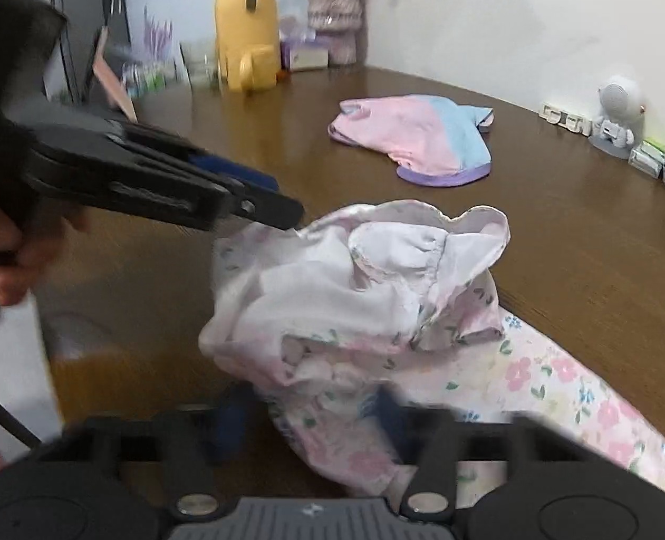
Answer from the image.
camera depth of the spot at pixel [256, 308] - 0.154 metres
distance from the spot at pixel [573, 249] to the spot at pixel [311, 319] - 0.255 metres
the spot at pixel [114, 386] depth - 0.188 metres
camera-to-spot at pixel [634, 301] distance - 0.239 metres
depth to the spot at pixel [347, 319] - 0.150 metres
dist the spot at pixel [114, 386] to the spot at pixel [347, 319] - 0.140 metres
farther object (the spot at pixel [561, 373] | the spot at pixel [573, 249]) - the spot at pixel [573, 249]
